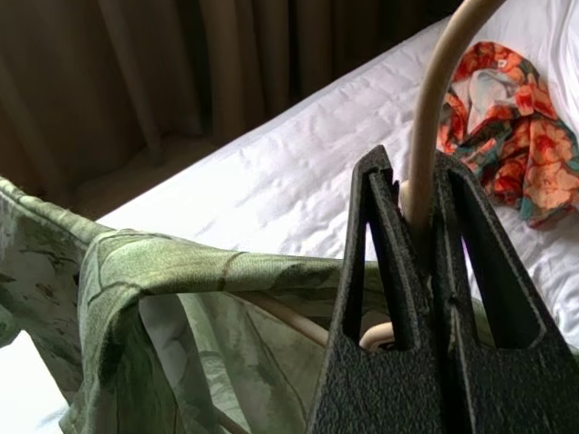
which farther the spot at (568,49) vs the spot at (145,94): the spot at (145,94)
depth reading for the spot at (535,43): 112 cm
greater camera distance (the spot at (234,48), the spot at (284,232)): the spot at (234,48)
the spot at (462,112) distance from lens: 115 cm
